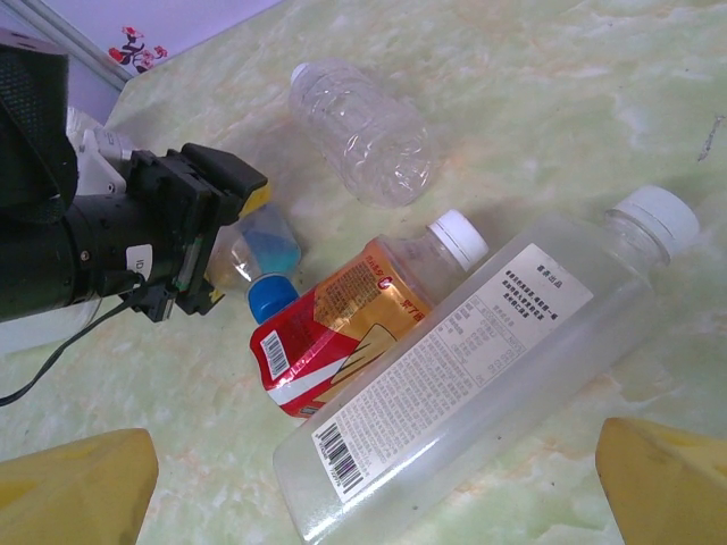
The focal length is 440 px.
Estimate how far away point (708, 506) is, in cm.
6.4
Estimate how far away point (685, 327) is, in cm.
18.7
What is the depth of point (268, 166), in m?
0.401
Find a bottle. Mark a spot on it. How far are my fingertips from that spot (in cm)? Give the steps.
Where the fingertips would meet: at (375, 446), depth: about 9.3 cm
Bottle: at (559, 303), depth: about 16.2 cm
Forward = object depth - fingertip depth = 16.2 - 9.3 = 6.9 cm
Right of the fingertips: about 6.9 cm
Down from the fingertips: about -2.5 cm
Total distance = sqrt(forward^2 + right^2 + down^2) = sqrt(6.9^2 + 6.9^2 + (-2.5)^2) = 10.1 cm
